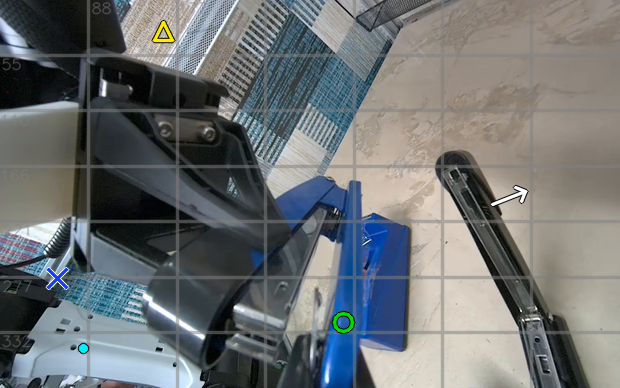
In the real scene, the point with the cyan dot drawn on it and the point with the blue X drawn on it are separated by 41 centimetres, point to point.
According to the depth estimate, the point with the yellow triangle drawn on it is 59 centimetres from the camera.
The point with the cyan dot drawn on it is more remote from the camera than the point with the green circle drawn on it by 25 centimetres.
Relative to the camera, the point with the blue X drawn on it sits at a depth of 63 centimetres.
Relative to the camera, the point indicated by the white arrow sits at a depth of 29 centimetres.
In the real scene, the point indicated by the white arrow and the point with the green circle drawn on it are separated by 31 centimetres, point to point.
